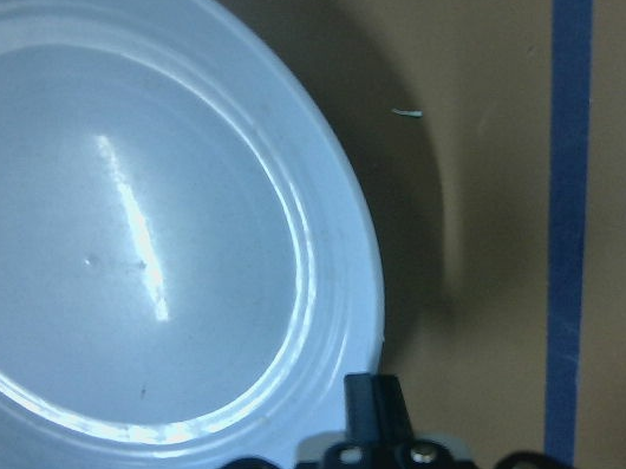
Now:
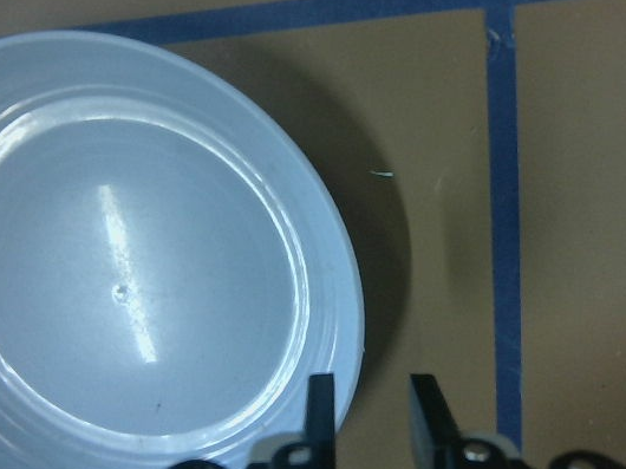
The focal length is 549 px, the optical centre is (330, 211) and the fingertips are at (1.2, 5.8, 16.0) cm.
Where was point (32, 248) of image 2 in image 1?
out of view
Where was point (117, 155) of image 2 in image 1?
[74, 93]
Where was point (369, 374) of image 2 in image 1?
[389, 364]
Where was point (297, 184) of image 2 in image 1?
[296, 128]
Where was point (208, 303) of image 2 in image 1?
[193, 275]
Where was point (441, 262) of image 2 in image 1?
[481, 227]
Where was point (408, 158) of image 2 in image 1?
[442, 92]
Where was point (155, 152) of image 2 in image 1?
[119, 90]
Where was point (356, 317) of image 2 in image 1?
[373, 296]
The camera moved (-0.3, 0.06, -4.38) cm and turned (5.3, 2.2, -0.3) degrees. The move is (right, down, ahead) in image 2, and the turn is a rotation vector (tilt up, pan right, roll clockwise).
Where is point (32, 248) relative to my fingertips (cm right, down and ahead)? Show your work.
In image 1: out of view, so can't triangulate
Estimated depth ~ 22.4 cm
Right of the camera = (x - centre x) * depth / focal length = (32 - 330) * 22.4 / 549 = -12.2 cm
Down from the camera = (y - centre y) * depth / focal length = (248 - 211) * 22.4 / 549 = 1.5 cm
From the fingertips = (right, down, depth) - fingertips = (-12.2, 1.5, 22.4) - (1.2, 5.8, 16.0) = (-13.4, -4.3, 6.4) cm
Would closing now pinch that exact spot? no
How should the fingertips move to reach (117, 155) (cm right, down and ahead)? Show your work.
In image 1: (74, 93)
Lens distortion: small
With the camera's turn undone = (74, 93) rotated by (-5.3, -2.2, 0.3) degrees = (53, 142)
Disparity in x = 53 - 117 = -64 px
Pixels from centre = 53 - 330 = -277 px
Depth = (focal length * move right - pixels from centre * move ahead) / disparity = (549 * (-0.3) - (-277) * (-4.38)) / (-64) = (-164.7 - 1213.26) / (-64) = -1377.96 / (-64) = 21.5 cm
Right of the camera = (x - centre x) * depth / focal length = (117 - 330) * 21.5 / 549 = -8.3 cm
Down from the camera = (y - centre y) * depth / focal length = (155 - 211) * 21.5 / 549 = -2.2 cm
From the fingertips = (right, down, depth) - fingertips = (-8.3, -2.2, 21.5) - (1.2, 5.8, 16.0) = (-9.5, -8.0, 5.5) cm
Would closing now pinch that exact spot? no
